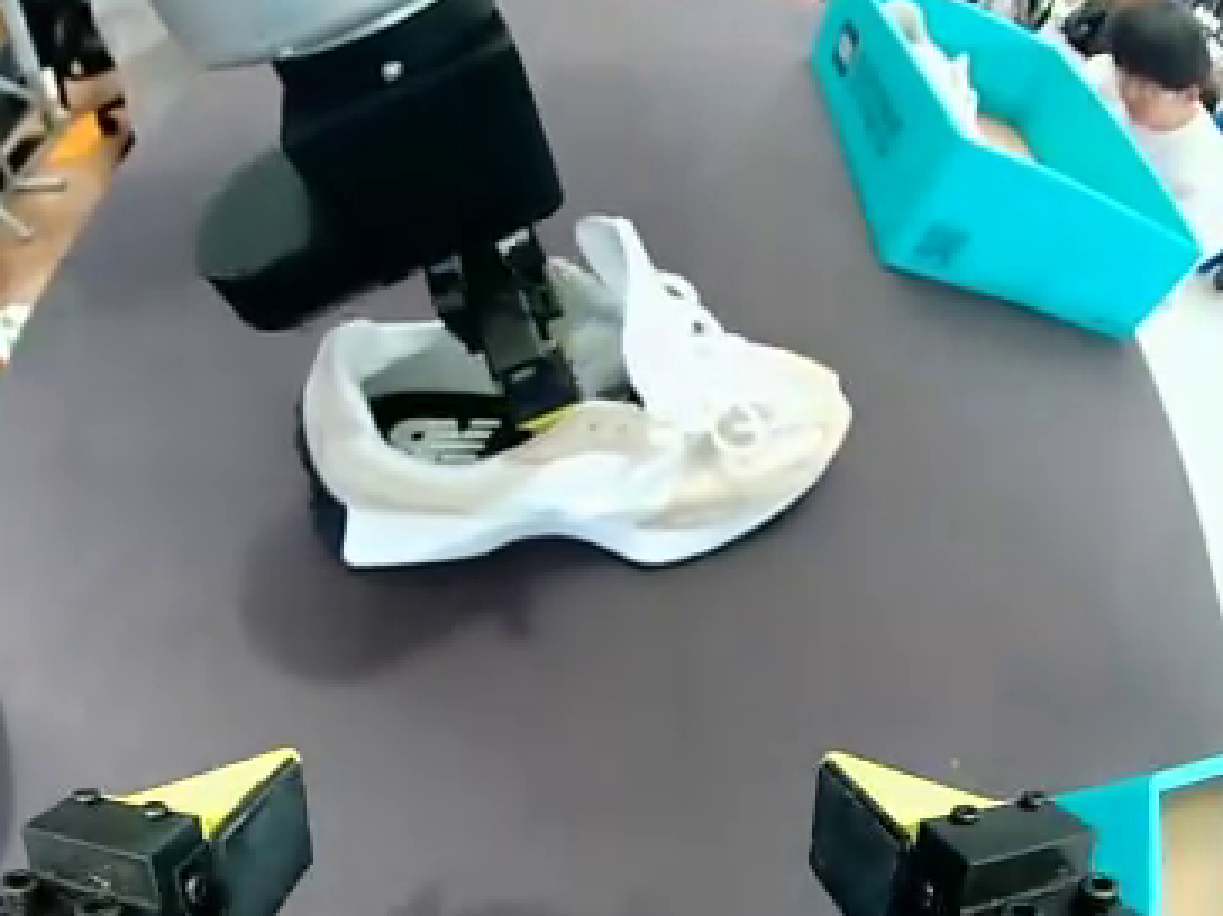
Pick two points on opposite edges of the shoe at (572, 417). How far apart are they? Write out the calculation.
Real size: about 24.4 cm
Edges: (323, 527), (749, 341)
Size in the image = sqrt((749 - 323)^2 + (527 - 341)^2) = 465 px
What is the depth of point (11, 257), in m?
1.361
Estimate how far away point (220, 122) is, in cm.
50.8
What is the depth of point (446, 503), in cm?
30.6
